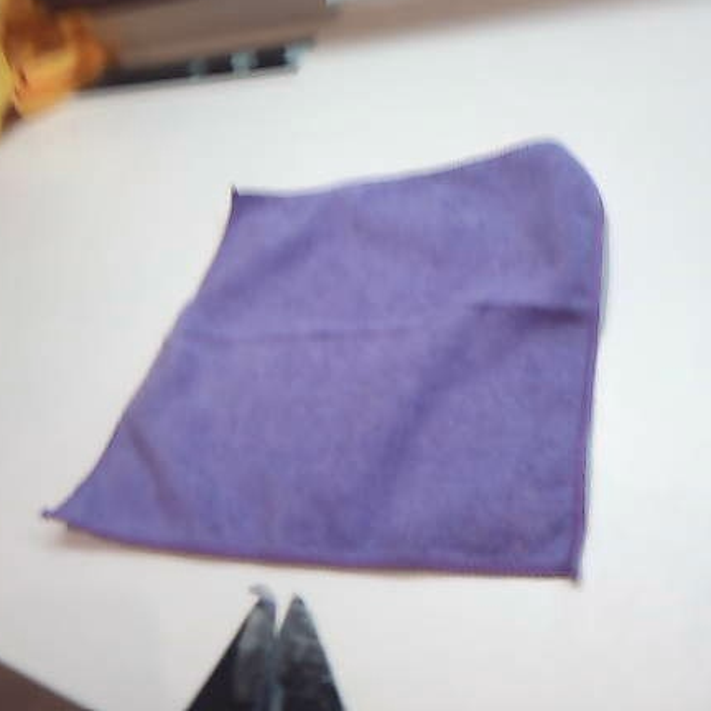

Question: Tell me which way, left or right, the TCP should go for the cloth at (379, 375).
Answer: right

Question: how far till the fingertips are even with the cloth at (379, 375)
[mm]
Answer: 283

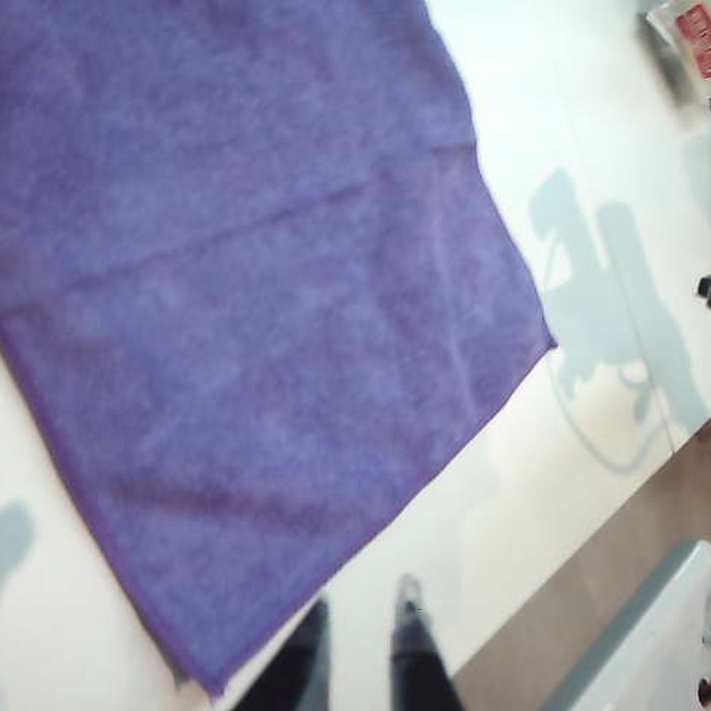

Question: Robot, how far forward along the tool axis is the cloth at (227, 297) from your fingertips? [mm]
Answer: 177

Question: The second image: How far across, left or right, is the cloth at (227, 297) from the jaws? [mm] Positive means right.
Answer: -72

